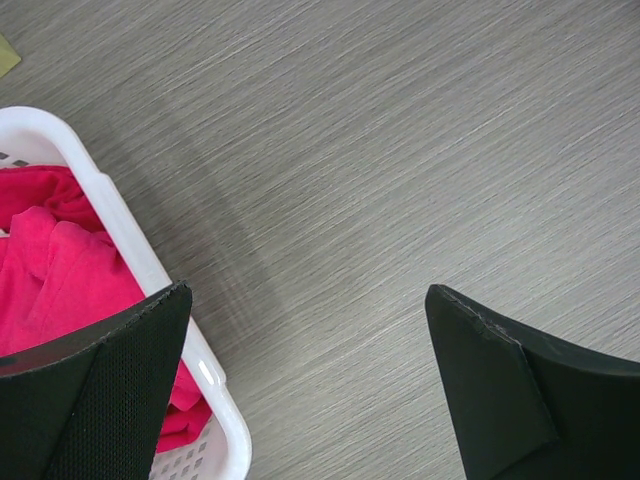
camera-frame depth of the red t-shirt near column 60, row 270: 229 mm
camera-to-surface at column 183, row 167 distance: 328 mm
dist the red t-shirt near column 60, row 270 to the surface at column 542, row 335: 247 mm
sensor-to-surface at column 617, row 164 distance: 321 mm
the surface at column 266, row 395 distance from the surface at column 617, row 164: 351 mm
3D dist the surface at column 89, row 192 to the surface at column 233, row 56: 172 mm
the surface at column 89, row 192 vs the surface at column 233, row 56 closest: the surface at column 89, row 192
